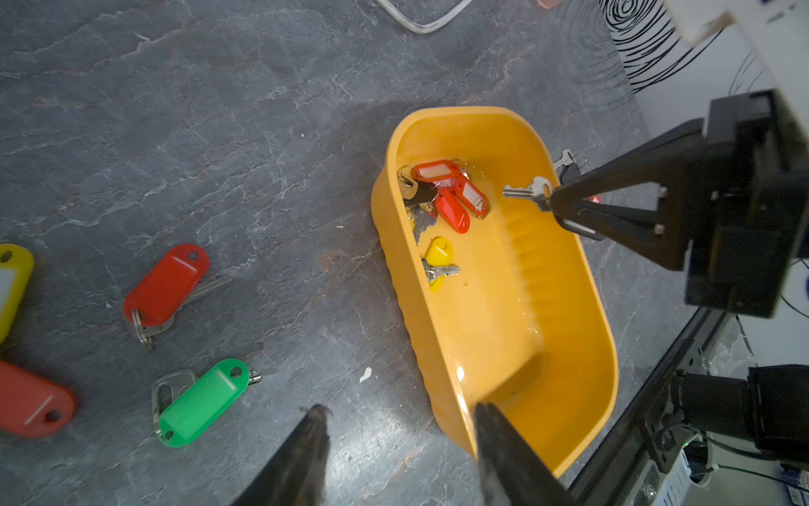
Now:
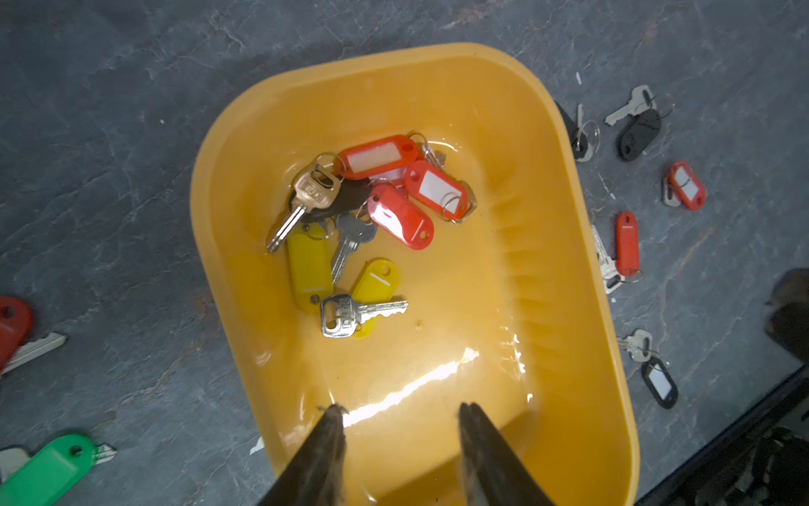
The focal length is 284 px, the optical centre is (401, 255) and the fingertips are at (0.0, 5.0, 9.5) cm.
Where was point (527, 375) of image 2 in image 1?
[534, 325]
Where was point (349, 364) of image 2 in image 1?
[428, 311]
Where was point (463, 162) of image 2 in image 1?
[482, 182]
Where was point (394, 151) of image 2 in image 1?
[446, 168]
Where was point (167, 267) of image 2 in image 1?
[303, 232]
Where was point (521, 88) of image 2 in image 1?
[527, 135]
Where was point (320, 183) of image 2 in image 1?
[405, 183]
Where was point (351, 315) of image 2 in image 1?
[429, 272]
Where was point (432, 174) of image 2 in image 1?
[468, 185]
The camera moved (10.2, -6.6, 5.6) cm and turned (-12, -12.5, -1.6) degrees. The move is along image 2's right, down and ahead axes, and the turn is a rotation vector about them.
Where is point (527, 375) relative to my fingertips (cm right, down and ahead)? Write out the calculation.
Match in image 1: (534, 325)
Lens distortion: small
Corrected for the turn = (534, 325) rotated by (12, 12.5, 1.6) degrees = (612, 274)
Shift in y = 274 - 375 = -101 px
Pixels from centre = 274 - 255 = 19 px
Depth = (focal length · move down - pixels from centre · move ahead) / shift = (284 · (-6.6) - 19 · 5.6) / (-101) = (-1874.4 - 106.4) / (-101) = -1980.8 / (-101) = 19.6 cm
Right of the camera ≈ 8.7 cm
Down from the camera ≈ 7.8 cm
Offset = (right, down, depth) - fingertips = (8.7, 7.8, 19.6) - (0.0, 5.0, 9.5) = (8.7, 2.8, 10.1) cm
Between the fingers? no
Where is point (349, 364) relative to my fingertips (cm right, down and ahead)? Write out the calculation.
Match in image 1: (428, 311)
Lens distortion: small
Corrected for the turn = (428, 311) rotated by (12, 12.5, 1.6) degrees = (491, 253)
Shift in x = 491 - 349 = 142 px
Pixels from centre = 491 - 401 = 90 px
Depth = (focal length · move right - pixels from centre · move ahead) / shift = (284 · 10.2 - 90 · 5.6) / 142 = (2896.8 - 504) / 142 = 2392.8 / 142 = 16.9 cm
Right of the camera ≈ -3.1 cm
Down from the camera ≈ 6.1 cm
Offset = (right, down, depth) - fingertips = (-3.1, 6.1, 16.9) - (0.0, 5.0, 9.5) = (-3.1, 1.1, 7.4) cm
Between the fingers? no
